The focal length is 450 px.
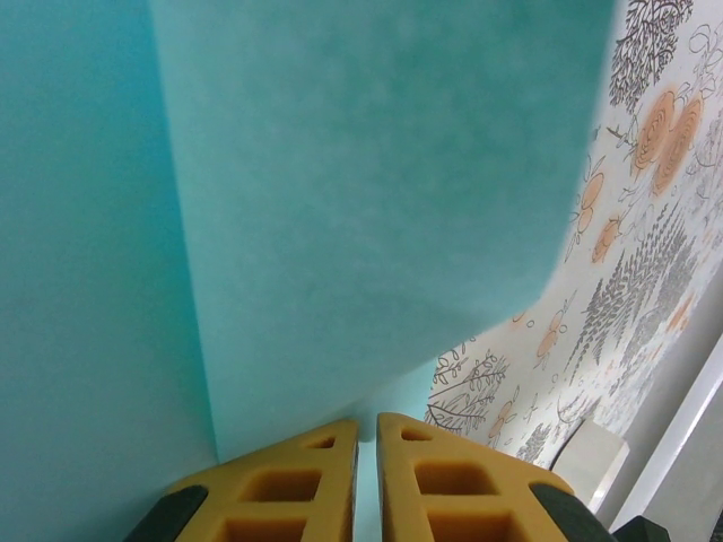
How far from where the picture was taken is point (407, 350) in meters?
0.099

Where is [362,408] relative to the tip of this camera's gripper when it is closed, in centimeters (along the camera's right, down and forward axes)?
(-0.1, -0.6, 0.1)

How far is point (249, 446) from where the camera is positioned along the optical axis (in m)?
0.075

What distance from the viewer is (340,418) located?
3.58 inches

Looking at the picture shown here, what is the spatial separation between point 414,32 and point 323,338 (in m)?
0.051

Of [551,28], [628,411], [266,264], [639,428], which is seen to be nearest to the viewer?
[266,264]

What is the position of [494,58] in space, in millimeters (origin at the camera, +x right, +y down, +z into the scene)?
(25, -38, 79)

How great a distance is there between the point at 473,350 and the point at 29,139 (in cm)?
10.9

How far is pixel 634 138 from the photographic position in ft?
0.463

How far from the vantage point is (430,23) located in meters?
0.066

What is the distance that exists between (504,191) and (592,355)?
0.173 metres

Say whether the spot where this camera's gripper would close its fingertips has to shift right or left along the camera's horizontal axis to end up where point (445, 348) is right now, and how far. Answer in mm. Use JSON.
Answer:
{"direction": "right", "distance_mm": 20}

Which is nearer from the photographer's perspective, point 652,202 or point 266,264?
point 266,264

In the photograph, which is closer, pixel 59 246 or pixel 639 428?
pixel 59 246

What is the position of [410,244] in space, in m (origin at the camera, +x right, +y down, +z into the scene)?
(0.010, -0.005, 0.084)

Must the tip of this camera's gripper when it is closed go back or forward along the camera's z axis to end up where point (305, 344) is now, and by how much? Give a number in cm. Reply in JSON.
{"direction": "back", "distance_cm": 1.8}

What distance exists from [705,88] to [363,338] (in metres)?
0.182

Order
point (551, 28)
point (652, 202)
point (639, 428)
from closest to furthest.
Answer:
point (551, 28) → point (652, 202) → point (639, 428)

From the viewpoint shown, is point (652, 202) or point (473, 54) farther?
point (652, 202)

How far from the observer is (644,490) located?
68.1 centimetres

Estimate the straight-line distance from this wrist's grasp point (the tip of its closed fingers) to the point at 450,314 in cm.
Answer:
3.4

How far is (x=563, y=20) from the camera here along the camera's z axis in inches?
3.54

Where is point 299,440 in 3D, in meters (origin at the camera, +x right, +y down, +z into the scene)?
(-0.010, 0.030, 0.079)

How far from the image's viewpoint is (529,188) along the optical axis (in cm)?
10.8

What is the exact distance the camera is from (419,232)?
0.278ft

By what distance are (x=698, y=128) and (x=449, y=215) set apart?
0.173 metres

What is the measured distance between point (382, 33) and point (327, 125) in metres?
0.015
